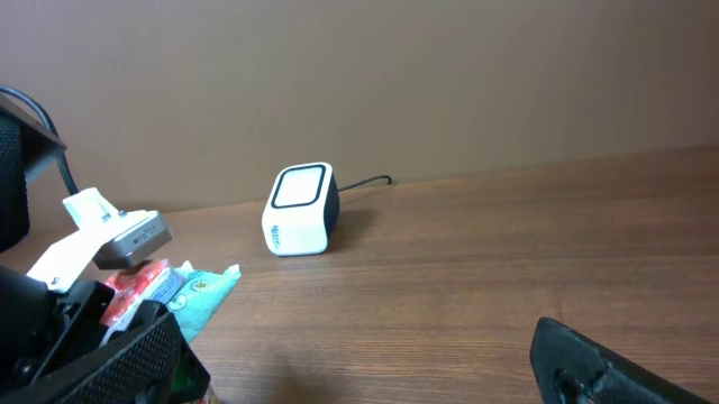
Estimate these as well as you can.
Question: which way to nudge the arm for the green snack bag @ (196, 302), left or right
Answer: left

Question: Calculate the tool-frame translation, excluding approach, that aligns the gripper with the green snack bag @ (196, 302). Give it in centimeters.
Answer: left 11.5 and down 10.2

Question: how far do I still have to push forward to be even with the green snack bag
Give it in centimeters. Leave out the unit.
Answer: 13.3

